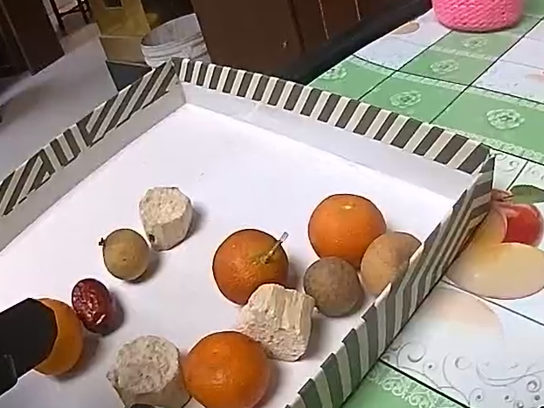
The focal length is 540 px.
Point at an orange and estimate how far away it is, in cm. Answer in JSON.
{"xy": [224, 369], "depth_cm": 17.8}
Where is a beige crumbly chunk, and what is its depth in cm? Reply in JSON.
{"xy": [147, 365], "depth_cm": 19.0}
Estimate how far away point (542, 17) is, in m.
0.41
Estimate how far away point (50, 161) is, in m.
0.28
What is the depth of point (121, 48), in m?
2.00
